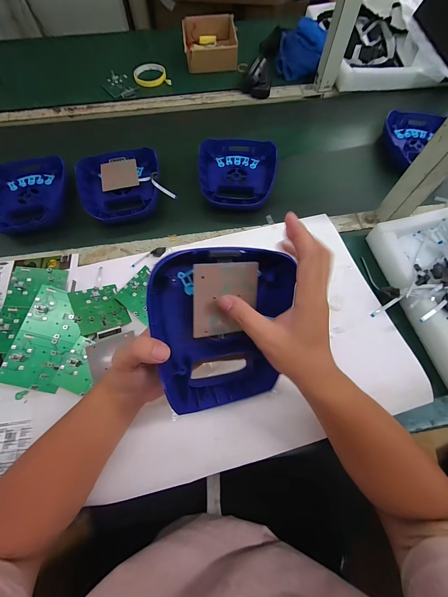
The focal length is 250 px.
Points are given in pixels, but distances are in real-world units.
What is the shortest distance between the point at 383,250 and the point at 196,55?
69.1cm

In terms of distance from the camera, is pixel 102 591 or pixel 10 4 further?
pixel 10 4

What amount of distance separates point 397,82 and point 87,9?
1.673 metres

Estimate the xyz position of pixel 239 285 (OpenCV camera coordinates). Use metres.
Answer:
(0.018, -0.014, 0.276)

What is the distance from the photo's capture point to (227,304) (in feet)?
0.832

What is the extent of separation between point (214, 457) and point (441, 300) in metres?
0.406

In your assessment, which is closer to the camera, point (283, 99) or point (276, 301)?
point (276, 301)

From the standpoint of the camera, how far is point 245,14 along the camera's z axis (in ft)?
4.646

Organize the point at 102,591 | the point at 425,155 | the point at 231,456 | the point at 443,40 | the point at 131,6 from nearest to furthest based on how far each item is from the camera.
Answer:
the point at 102,591 < the point at 231,456 < the point at 425,155 < the point at 443,40 < the point at 131,6

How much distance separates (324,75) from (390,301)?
0.608 m

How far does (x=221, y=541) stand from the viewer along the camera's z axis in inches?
13.19

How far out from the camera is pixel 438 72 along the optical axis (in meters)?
0.617

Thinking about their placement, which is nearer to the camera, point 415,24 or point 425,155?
point 425,155

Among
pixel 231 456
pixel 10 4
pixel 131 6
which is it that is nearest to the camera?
pixel 231 456

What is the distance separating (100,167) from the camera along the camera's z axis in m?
0.538

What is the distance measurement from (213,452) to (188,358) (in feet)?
0.515

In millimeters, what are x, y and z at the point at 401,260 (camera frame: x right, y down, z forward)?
(295, -64, 417)

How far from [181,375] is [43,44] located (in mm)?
955

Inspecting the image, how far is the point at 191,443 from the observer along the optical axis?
0.344 m

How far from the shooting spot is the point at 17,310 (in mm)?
396

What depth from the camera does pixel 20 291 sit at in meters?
0.408

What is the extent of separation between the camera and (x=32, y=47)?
2.182 ft

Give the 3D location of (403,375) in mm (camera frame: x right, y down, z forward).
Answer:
(267, 115, 372)
